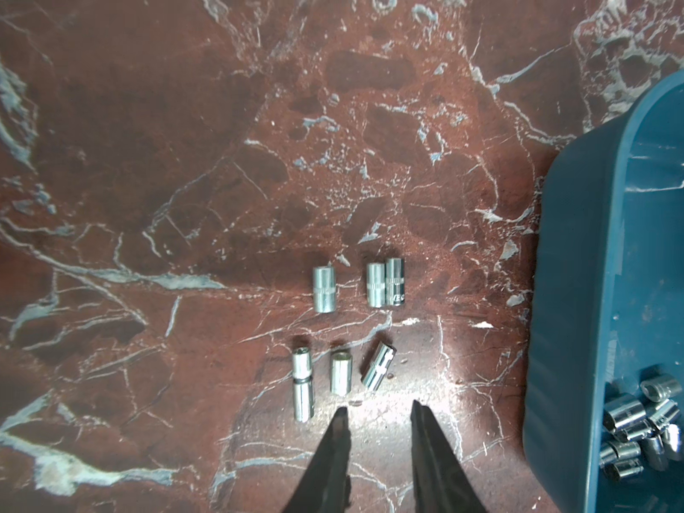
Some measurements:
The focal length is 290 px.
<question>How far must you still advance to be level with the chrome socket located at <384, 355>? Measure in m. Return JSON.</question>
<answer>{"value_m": 0.064}</answer>
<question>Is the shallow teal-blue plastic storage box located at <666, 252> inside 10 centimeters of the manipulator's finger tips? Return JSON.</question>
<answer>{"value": false}</answer>
